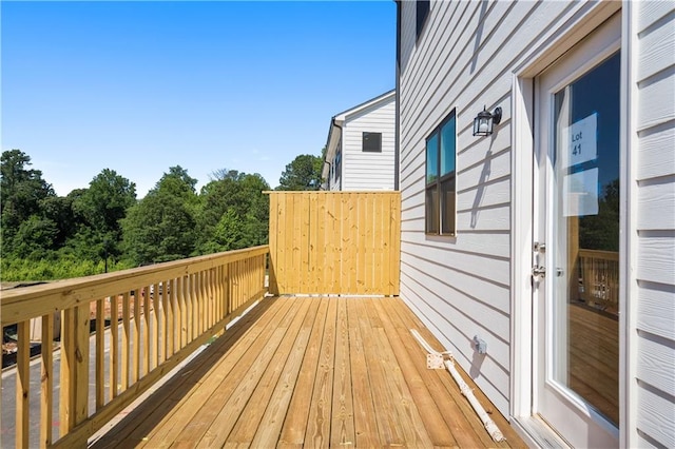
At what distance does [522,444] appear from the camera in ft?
6.10

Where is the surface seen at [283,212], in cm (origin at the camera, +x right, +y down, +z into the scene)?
(-93, -21, 605)

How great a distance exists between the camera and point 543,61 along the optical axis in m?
1.84

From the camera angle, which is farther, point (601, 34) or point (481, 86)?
point (481, 86)

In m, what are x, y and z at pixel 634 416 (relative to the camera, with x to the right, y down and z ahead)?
(1.01, 0.66, 1.20)

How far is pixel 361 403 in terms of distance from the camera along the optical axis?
2.31 meters

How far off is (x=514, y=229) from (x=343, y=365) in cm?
179

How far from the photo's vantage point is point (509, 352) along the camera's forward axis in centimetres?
204

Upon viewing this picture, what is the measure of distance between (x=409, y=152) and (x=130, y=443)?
463 centimetres

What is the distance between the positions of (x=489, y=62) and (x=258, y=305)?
4421 mm

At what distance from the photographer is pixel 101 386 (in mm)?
1783

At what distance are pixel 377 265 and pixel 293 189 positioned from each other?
31.6m

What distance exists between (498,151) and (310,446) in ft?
6.75

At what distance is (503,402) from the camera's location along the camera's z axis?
2129 millimetres

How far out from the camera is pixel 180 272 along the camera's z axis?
9.16 ft

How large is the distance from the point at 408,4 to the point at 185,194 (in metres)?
40.9

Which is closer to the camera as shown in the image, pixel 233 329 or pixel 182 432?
pixel 182 432

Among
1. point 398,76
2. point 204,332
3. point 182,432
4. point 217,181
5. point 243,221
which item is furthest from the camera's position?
point 217,181

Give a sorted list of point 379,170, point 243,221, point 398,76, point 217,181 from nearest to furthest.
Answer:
1. point 398,76
2. point 379,170
3. point 243,221
4. point 217,181

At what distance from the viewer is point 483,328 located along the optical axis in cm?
248

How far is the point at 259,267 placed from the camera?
5637mm

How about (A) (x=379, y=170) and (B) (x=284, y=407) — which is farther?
(A) (x=379, y=170)

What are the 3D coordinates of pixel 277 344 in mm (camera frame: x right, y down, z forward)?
(-600, 1204, 3545)
